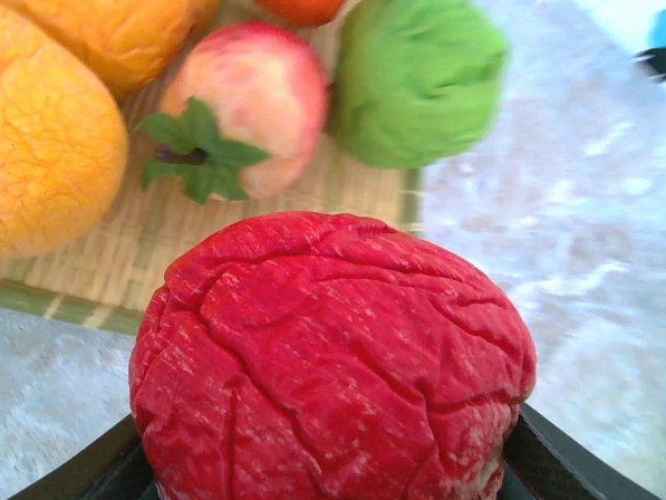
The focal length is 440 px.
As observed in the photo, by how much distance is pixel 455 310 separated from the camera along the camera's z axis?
72mm

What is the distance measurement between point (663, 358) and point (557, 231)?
12.1cm

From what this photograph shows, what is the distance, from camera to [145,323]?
0.076m

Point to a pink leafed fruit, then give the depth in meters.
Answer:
(249,104), 0.124 meters

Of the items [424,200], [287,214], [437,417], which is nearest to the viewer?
[437,417]

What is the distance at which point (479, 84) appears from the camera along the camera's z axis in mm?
156

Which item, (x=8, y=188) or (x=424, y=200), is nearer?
(x=8, y=188)

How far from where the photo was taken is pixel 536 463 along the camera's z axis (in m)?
0.065

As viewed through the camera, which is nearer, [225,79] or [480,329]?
[480,329]

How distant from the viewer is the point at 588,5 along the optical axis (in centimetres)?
36.0

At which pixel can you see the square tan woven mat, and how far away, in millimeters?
(93, 266), 147 millimeters

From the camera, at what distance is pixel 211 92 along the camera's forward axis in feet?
0.401

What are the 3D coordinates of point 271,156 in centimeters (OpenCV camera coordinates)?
(-1.9, -2.9, 13.4)

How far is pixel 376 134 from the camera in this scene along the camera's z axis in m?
0.164

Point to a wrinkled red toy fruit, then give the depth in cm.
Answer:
[333, 366], 6.4 cm

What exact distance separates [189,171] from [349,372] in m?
0.098

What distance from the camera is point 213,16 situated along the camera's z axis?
0.178 metres

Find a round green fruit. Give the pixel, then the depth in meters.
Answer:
(416, 70), 0.150 meters

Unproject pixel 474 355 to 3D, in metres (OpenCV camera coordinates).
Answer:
(0.022, 0.017, 0.069)

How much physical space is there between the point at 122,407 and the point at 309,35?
0.179m

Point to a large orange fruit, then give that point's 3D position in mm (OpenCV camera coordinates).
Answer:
[37,171], at (-66, -17, 95)
